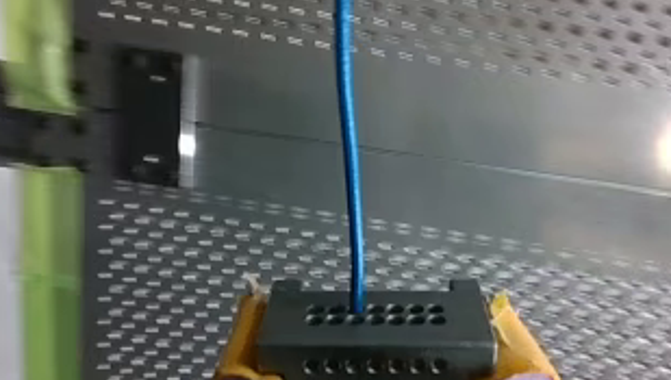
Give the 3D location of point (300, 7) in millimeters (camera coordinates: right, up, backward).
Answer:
(-24, 128, -470)

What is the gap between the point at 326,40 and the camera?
47.2cm

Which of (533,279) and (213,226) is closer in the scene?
(533,279)

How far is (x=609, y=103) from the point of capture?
1.479 ft

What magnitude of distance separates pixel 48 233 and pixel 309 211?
212mm

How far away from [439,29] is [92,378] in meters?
0.397

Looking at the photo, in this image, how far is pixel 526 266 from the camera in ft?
1.573

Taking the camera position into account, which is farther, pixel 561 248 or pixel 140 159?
pixel 140 159

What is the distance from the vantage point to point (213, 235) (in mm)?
512

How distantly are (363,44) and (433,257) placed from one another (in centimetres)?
16.4

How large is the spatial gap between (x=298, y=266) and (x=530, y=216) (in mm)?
180

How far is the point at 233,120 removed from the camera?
49.4 centimetres

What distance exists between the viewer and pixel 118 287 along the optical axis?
0.532 m

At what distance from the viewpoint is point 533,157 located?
1.525 ft

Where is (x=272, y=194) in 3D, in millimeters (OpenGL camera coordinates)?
(-48, -3, -499)

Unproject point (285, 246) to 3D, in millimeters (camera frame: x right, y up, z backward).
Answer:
(-39, -44, -505)

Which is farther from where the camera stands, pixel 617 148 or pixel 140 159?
pixel 140 159

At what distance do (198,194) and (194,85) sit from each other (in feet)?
0.267

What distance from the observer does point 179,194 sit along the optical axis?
0.510 m

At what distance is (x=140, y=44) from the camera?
0.491m

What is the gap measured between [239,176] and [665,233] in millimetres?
314
